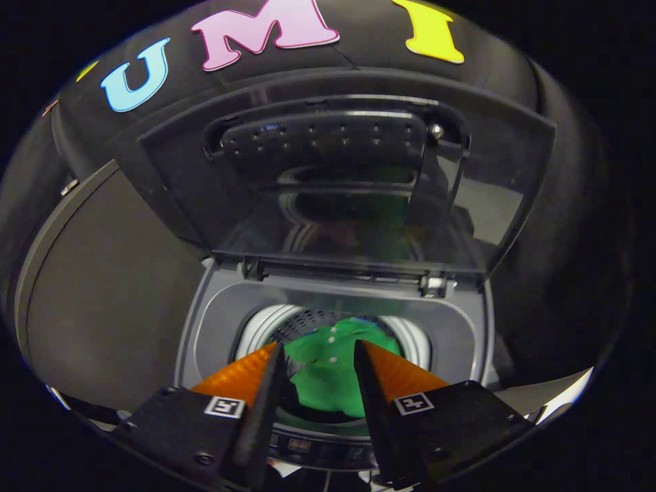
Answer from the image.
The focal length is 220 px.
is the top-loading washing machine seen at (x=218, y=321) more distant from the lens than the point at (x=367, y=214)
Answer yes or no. Yes
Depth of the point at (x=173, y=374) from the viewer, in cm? I'd estimate 22.8 cm.
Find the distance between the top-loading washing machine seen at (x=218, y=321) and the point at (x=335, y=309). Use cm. It comes to 17.5 cm.
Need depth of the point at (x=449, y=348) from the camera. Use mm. The point at (x=449, y=348) sits about 223 mm away.
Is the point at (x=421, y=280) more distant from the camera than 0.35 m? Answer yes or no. No
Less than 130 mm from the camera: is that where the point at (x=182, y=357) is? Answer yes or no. No
